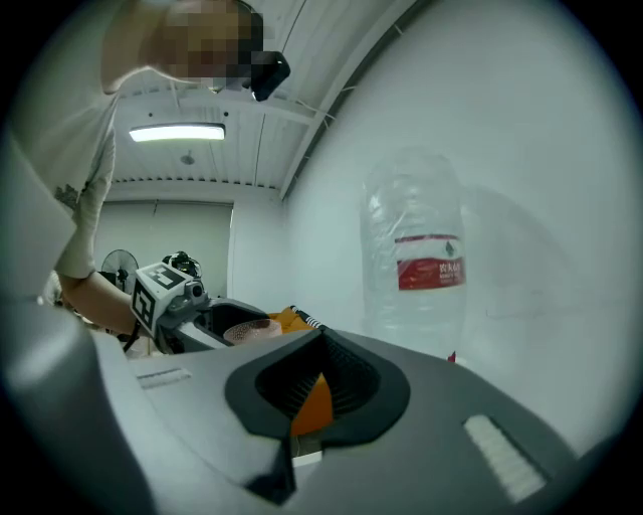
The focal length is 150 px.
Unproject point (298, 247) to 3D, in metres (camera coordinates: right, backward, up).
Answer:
(-0.360, -2.125, 0.125)

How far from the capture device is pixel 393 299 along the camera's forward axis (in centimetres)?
28.5

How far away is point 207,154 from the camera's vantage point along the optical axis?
1.739 meters

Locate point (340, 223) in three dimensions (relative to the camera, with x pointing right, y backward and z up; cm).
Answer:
(12.4, -118.7, 26.1)

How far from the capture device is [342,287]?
1127 millimetres

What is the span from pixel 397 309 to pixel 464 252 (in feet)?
0.687

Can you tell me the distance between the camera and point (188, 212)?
8.048ft

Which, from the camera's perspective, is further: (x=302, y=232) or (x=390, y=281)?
(x=302, y=232)

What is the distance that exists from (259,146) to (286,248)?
1.802m

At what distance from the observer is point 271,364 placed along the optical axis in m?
0.064

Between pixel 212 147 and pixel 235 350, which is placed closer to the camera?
pixel 235 350

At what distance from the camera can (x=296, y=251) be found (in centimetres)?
220.3

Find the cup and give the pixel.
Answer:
(252, 330)

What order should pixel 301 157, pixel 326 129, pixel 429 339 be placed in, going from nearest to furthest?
pixel 429 339 < pixel 326 129 < pixel 301 157

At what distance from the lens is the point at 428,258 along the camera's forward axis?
25.5cm

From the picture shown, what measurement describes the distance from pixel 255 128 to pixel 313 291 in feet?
7.024

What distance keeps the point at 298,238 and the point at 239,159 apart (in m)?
1.642

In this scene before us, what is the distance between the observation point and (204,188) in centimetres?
241.7
